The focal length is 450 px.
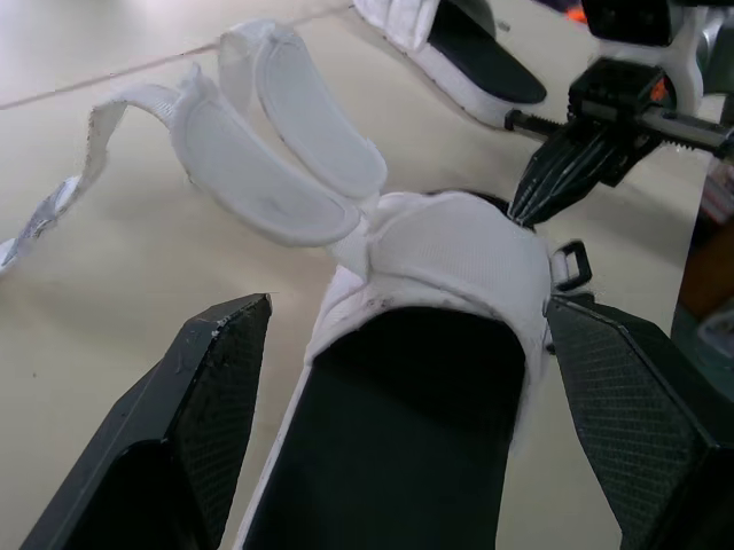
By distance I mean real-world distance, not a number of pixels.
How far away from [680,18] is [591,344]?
18.5 cm

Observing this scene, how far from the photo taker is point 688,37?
196 mm

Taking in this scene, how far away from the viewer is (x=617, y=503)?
2.82 inches

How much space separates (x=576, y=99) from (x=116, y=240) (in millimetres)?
211

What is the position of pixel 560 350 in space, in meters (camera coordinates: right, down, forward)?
(0.041, 0.016, 0.097)

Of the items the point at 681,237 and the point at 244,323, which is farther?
the point at 681,237

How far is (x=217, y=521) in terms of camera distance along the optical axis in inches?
2.77

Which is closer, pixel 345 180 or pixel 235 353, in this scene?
pixel 235 353

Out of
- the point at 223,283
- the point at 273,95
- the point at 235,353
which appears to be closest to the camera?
the point at 235,353

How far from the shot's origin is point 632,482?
6.8cm

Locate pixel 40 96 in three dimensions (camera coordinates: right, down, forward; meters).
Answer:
(-0.165, -0.089, 0.225)

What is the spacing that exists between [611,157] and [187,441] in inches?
8.32

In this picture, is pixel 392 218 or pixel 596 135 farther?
pixel 596 135

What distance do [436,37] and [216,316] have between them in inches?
13.41

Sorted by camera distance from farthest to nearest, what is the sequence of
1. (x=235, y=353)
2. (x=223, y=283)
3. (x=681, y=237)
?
(x=681, y=237), (x=223, y=283), (x=235, y=353)

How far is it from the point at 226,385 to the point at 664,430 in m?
0.065

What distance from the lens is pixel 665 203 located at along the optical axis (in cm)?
33.7

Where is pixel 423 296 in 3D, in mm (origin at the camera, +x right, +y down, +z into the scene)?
(15, 6, 124)

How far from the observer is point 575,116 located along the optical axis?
0.216 metres

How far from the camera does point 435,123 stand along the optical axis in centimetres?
32.0

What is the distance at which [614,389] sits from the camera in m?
0.075

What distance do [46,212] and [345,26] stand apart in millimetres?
296

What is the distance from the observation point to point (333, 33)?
368mm
